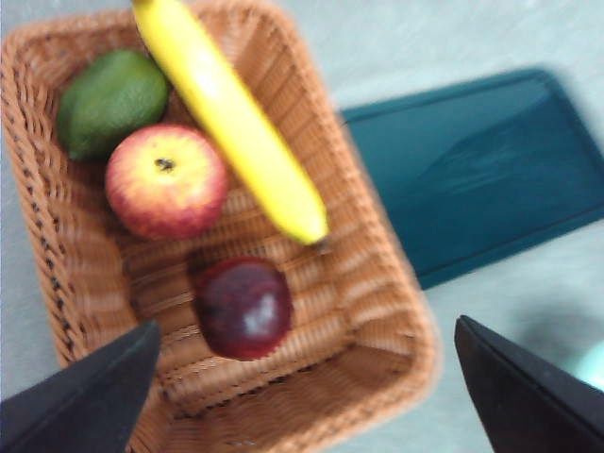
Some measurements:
**Question:** Which side of the banana at <231, 124> is the wicker basket at <57, 237> on in the image, left or right?
**Answer:** left

**Question:** which direction does the wicker basket at <57, 237> need to be dragged to reach the plum at <243, 308>, right or left?
**Answer:** right

**Question:** Seen from the wrist camera, is moving the wicker basket at <57, 237> toward the red-yellow fruit at <167, 182> a move to the right or to the left?
**Answer:** right

**Question:** Is the 10cm finger gap too small to fit the red-yellow fruit at <167, 182>?
**Answer:** No.

